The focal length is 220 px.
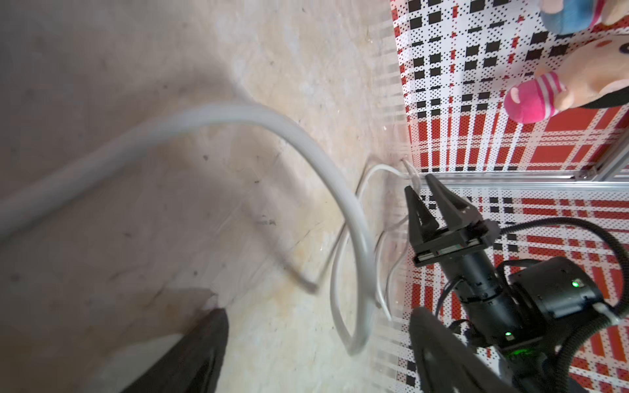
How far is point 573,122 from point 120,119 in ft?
2.60

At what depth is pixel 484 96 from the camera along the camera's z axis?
0.52 m

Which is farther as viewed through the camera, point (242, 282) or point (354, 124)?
point (354, 124)

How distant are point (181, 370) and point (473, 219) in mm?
312

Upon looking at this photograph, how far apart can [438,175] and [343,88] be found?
679mm

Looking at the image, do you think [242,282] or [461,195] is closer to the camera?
[242,282]

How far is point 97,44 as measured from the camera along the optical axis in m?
0.06

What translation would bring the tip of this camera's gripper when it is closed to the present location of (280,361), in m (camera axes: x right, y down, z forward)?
(-0.024, 0.047, 0.043)

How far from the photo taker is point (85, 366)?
61 millimetres

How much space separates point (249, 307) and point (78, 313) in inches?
2.62

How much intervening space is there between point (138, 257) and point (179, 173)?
1.16 inches

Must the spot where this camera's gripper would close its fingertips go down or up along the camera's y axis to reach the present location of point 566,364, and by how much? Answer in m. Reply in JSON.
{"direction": "down", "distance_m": 0.108}

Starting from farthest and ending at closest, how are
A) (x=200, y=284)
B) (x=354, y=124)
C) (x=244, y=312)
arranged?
(x=354, y=124) → (x=244, y=312) → (x=200, y=284)

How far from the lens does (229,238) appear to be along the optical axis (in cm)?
10.3

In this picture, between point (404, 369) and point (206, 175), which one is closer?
point (206, 175)

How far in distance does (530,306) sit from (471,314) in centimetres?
6.0

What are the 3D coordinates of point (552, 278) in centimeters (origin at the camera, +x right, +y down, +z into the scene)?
(26.5, 8.9, 24.9)

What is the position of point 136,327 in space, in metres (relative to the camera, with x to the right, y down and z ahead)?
(-0.059, 0.040, 0.072)

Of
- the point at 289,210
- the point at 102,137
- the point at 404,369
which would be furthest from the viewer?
the point at 404,369

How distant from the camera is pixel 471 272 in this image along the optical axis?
0.27 m

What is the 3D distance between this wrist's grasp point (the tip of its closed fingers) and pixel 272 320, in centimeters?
4.8

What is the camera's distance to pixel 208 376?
8.7 centimetres

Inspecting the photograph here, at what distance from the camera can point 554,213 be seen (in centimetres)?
61.3

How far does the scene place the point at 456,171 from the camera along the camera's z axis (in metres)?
0.74

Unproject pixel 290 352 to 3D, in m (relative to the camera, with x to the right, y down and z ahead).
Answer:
(-0.018, 0.098, 0.146)

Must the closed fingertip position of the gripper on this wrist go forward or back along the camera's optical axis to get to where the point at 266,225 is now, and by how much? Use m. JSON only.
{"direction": "forward", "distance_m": 0.029}

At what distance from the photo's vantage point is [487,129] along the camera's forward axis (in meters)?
0.59
